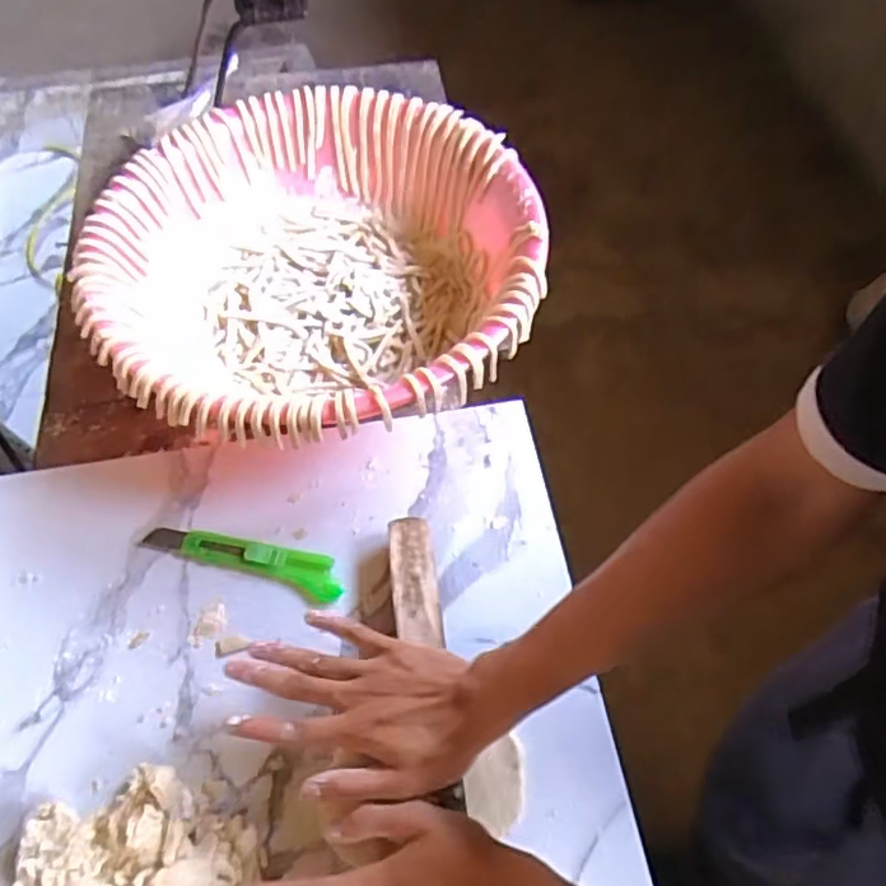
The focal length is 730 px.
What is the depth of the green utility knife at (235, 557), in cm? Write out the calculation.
Edge pixels: (152, 530), (342, 595)
True size across the line of sight: about 16.9 cm
Apparent size = sqrt((342 - 152)^2 + (595 - 530)^2) = 201 px
Distance = focal length * true size / apparent size = 730 * 16.9 / 201 = 61.4 cm
